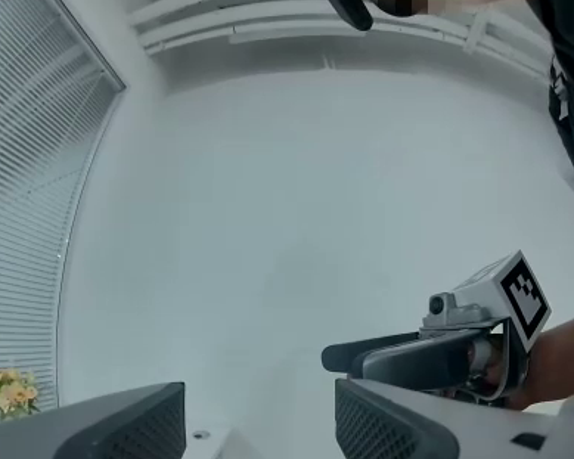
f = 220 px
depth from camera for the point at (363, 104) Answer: 1225 millimetres
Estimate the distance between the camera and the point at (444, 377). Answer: 114 millimetres
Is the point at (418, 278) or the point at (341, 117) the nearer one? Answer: the point at (418, 278)
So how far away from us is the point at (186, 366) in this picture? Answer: 756 millimetres
